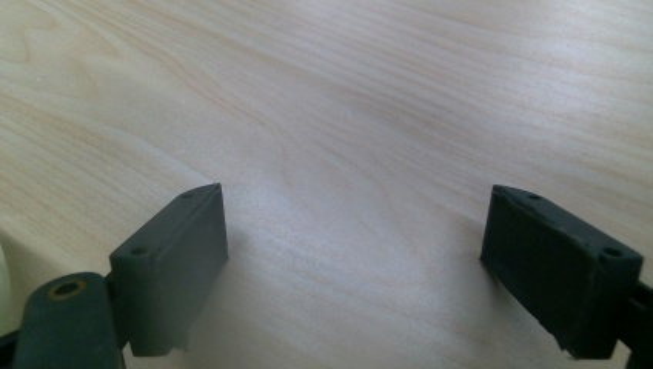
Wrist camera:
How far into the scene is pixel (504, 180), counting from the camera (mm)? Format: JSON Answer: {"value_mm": 115}
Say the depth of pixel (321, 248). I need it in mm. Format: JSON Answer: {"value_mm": 103}
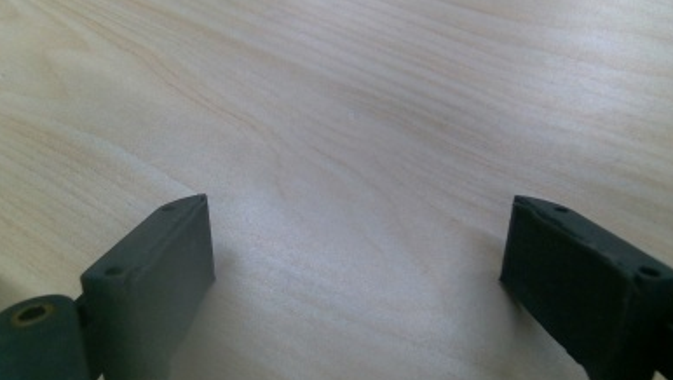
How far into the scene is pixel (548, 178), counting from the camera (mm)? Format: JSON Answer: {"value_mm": 119}
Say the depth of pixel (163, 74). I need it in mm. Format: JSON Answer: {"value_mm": 137}
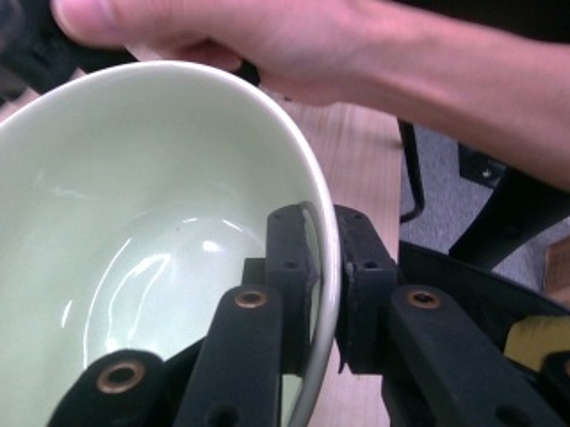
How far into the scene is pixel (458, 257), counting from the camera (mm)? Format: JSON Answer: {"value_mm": 488}
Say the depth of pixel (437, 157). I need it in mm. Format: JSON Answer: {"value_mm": 1171}
